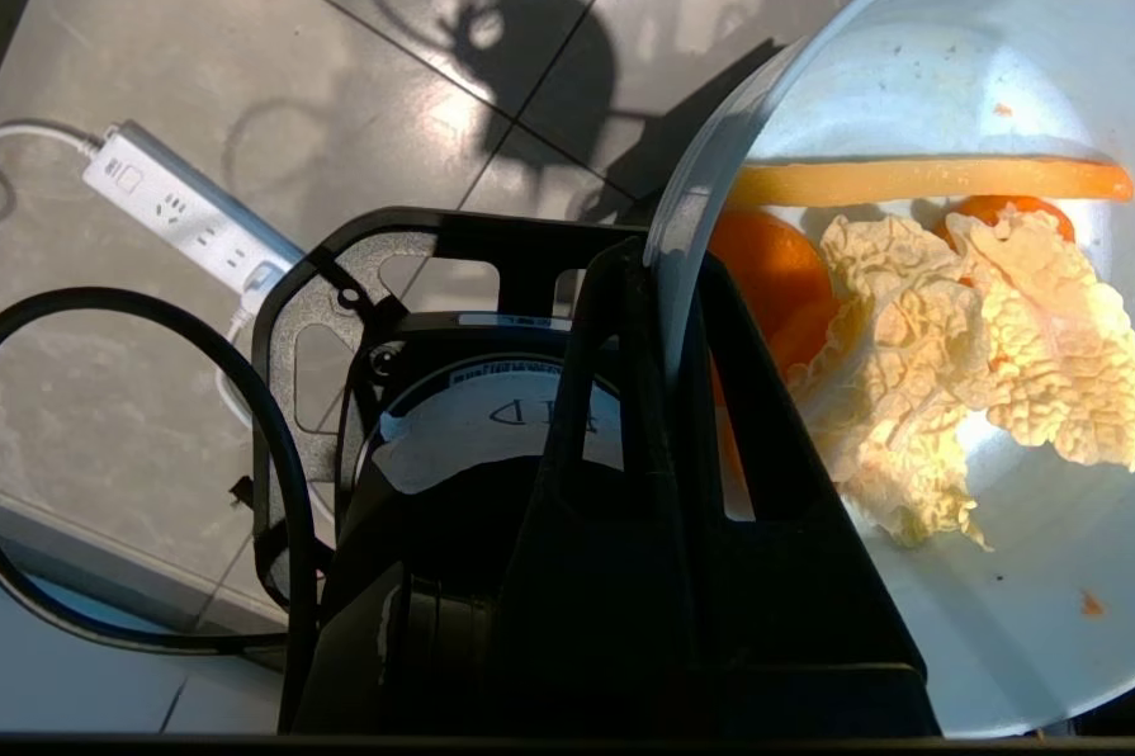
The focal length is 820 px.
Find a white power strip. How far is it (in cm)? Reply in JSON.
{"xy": [136, 174], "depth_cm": 66.9}
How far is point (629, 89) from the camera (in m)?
0.704
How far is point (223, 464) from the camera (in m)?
0.821
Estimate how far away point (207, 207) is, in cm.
68.5
